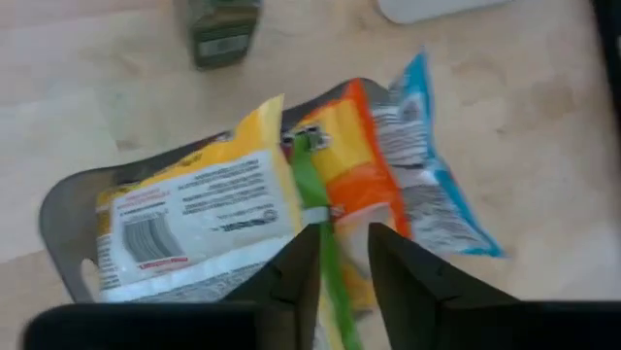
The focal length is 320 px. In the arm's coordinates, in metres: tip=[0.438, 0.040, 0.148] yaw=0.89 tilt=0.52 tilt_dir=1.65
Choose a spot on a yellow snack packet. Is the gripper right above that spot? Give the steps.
Yellow snack packet: pixel (194, 219)
Spot straight below the gripper: (255, 202)
Gap right in the picture ≈ -0.047 m
Gap up in the picture ≈ 0.003 m
Picture right, in the arm's axes = (cos(yaw), sin(yaw)) = (cos(0.89), sin(0.89)) = (0.629, 0.777)
Picture up, in the arm's axes = (-sin(yaw), cos(yaw)) = (-0.777, 0.629)
Move = gap right * picture right + gap up * picture up = -0.047 * (0.629, 0.777) + 0.003 * (-0.777, 0.629) = (-0.032, -0.035) m
Goal = tip + move = (0.438, 0.040) + (-0.032, -0.035) = (0.406, 0.005) m
Length of the move = sqrt((-0.032)^2 + (-0.035)^2) = 0.047 m
Lined up (within 0.02 m)? 0.047 >= 0.02, so no
